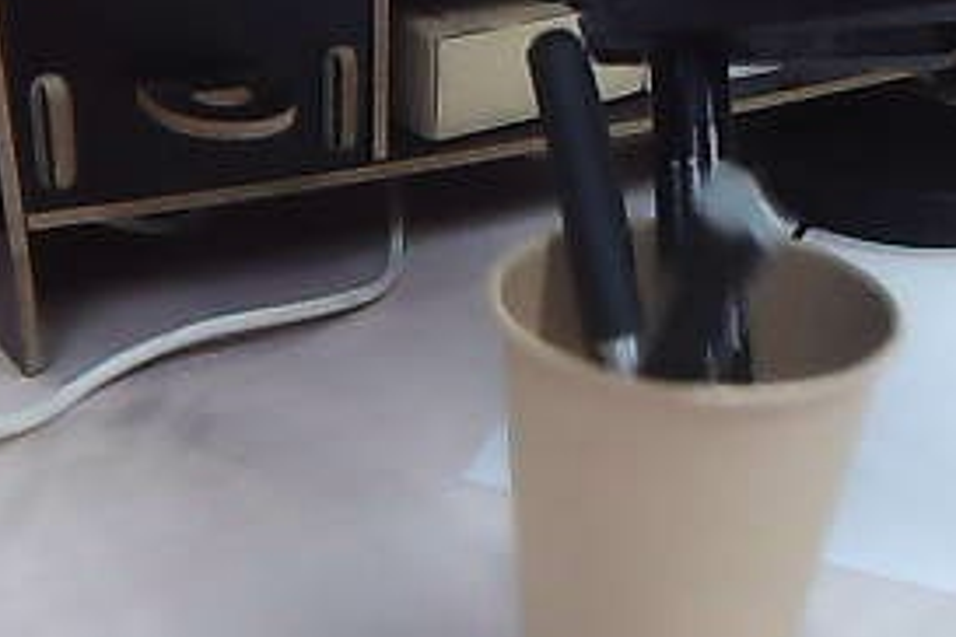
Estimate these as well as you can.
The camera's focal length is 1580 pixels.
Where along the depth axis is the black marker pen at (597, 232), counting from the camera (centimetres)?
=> roughly 29.3 cm
